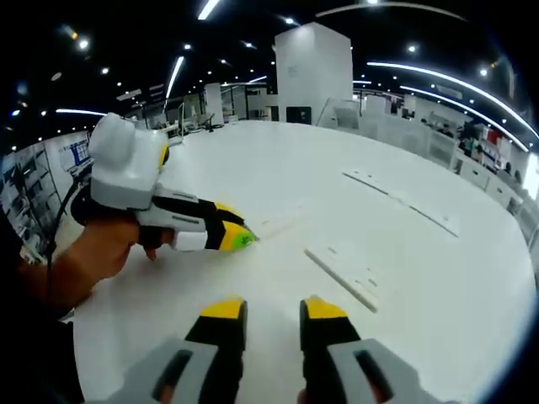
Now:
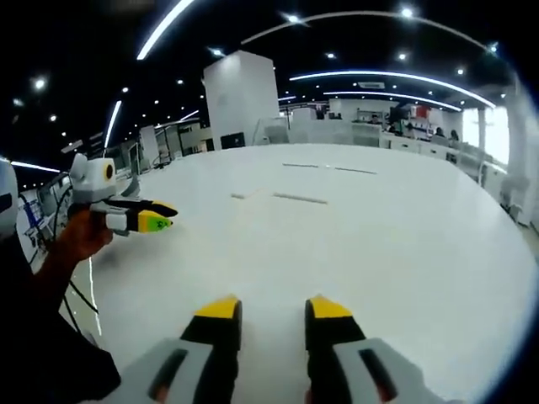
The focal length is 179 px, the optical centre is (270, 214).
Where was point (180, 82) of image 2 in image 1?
[249, 45]
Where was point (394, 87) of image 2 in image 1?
[471, 101]
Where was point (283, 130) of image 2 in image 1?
[353, 115]
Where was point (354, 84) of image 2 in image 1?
[432, 85]
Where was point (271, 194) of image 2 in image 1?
[302, 246]
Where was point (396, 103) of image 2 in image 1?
[470, 118]
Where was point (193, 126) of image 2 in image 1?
[261, 90]
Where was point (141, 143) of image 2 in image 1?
[205, 98]
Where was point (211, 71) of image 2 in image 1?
[283, 39]
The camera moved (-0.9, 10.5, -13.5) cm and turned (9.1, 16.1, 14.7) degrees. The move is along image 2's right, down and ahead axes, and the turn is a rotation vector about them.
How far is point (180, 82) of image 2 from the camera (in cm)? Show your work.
In image 1: (249, 45)
Lens distortion: too large to triangulate
Depth by eye: about 278.0 cm
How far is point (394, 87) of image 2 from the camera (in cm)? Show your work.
In image 1: (471, 101)
Lens distortion: too large to triangulate
Depth by eye: about 367.9 cm
